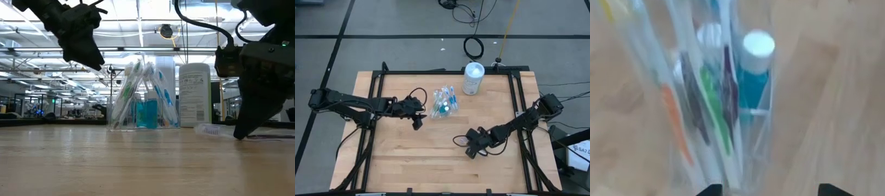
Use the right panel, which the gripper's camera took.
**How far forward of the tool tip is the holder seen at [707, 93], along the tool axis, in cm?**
Something like 7.2 cm.

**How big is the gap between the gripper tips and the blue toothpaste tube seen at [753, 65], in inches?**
Close to 4.9 in.

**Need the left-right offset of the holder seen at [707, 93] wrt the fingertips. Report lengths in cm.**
3.0 cm to the left, more or less.

